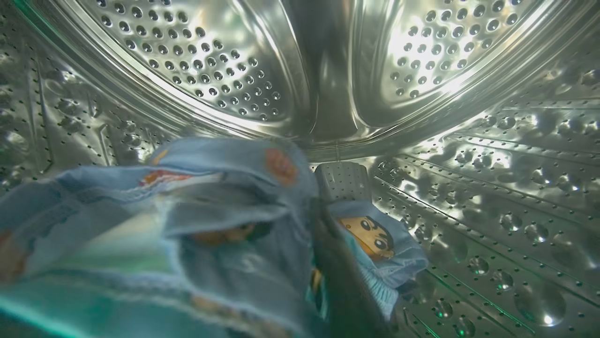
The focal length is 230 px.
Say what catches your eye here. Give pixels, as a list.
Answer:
- light blue garment [224, 197]

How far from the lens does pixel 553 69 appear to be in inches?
7.36
